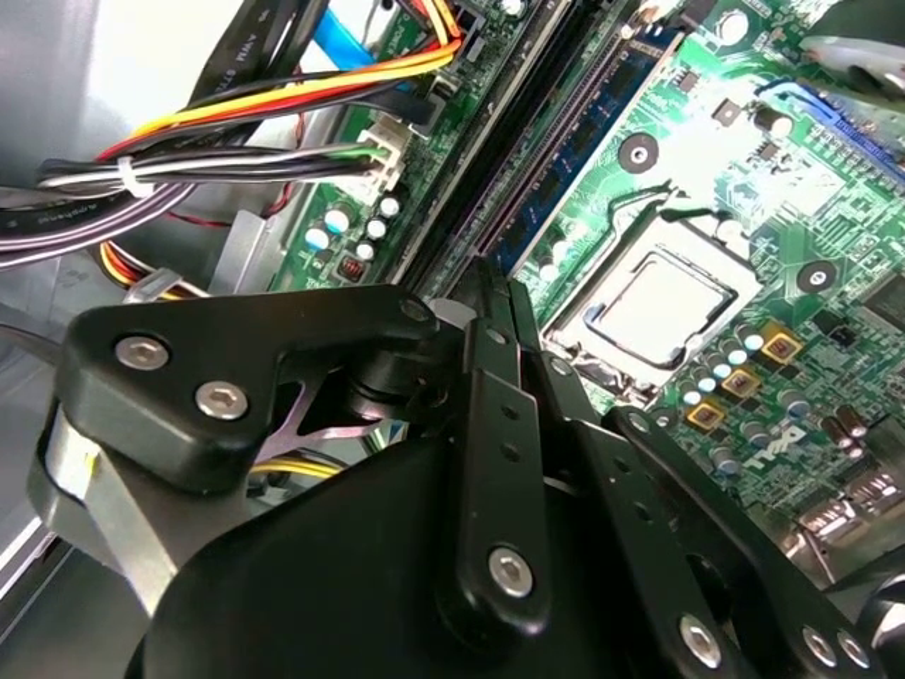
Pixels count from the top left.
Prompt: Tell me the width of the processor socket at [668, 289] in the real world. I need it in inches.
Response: ~2.2 inches.

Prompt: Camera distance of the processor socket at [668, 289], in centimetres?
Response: ~18.6 centimetres.

